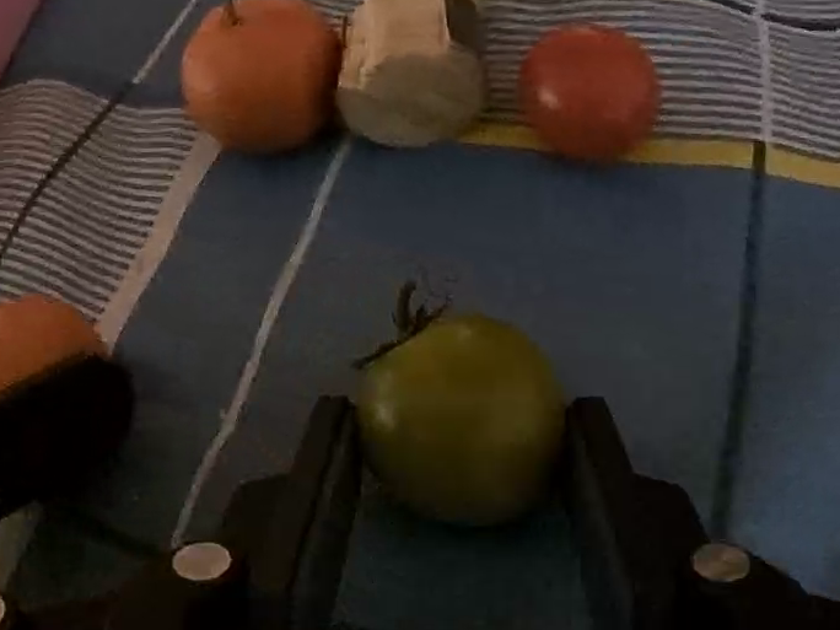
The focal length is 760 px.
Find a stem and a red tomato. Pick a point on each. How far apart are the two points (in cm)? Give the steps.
Stem: pixel (230, 5), depth ~ 16.3 cm
Red tomato: pixel (590, 92), depth ~ 14.9 cm
Offset in the image plane ~ 8.2 cm
Depth offset = 16.3 - 14.9 = 1.4 cm
Straight-line distance = sqrt(offset in the image plane**2 + depth offset**2) = sqrt(8.2**2 + 1.4**2) = 8.3 cm
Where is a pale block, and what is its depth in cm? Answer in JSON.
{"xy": [415, 74], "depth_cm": 15.5}
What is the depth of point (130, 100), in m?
0.199
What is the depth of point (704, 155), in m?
0.154
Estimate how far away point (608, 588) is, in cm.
7.9
